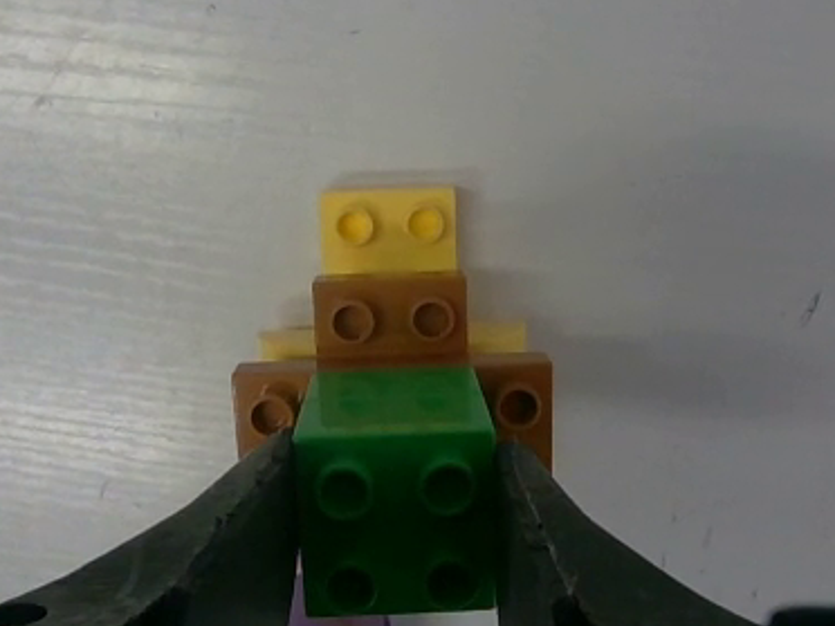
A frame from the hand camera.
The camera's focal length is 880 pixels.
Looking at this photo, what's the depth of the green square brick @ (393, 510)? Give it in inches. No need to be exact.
6 inches

